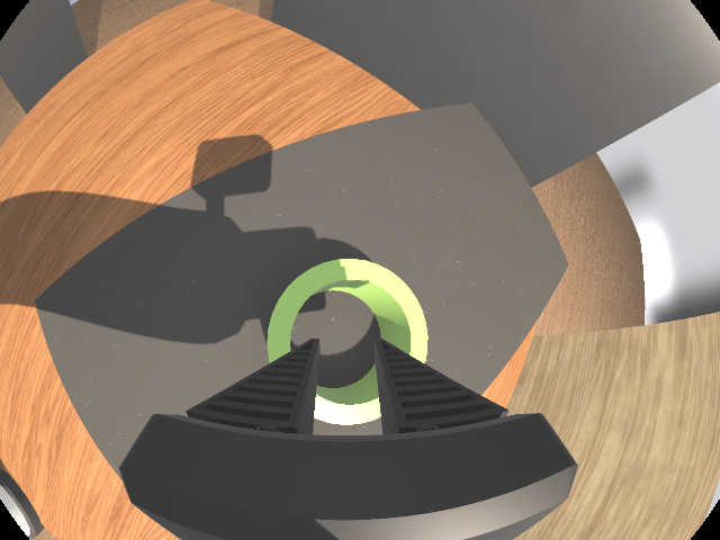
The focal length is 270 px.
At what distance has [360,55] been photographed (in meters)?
0.452

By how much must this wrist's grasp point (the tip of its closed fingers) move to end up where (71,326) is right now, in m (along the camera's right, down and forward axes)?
(-0.228, 0.013, 0.005)

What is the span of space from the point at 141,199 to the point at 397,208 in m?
0.231

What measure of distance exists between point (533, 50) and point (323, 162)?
0.423 m

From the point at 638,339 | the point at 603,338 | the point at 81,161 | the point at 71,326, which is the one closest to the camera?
the point at 71,326

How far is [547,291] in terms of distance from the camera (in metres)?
0.302

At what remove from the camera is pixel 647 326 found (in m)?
0.291

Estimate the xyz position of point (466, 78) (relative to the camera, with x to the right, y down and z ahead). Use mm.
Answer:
(204, -367, 387)

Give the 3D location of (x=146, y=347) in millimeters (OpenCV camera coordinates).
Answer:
(-157, 57, 145)

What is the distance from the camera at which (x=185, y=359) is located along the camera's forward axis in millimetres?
155

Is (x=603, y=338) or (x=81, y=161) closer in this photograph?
(x=81, y=161)

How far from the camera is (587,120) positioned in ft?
0.980

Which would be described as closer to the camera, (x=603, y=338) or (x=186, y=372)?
(x=186, y=372)

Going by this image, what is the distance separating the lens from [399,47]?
39.7cm

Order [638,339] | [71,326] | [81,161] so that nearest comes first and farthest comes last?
[71,326]
[81,161]
[638,339]

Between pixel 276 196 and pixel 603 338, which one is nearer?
pixel 276 196

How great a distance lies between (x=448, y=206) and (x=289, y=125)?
18.1cm

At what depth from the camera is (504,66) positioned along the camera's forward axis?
0.324m

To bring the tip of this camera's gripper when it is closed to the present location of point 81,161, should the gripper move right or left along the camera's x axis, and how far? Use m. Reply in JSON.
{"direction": "left", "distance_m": 0.268}

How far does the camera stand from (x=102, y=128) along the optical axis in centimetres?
15.2

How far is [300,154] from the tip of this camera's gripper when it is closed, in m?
0.179

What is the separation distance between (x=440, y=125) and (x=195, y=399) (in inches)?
15.13

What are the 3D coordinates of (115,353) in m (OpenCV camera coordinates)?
(-0.185, 0.063, 0.133)

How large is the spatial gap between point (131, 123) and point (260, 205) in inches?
7.11

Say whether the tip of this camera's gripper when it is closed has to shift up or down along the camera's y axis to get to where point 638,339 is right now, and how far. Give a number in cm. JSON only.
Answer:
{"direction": "down", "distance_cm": 10.3}

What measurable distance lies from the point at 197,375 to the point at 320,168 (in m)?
0.197

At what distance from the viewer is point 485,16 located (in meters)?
0.261
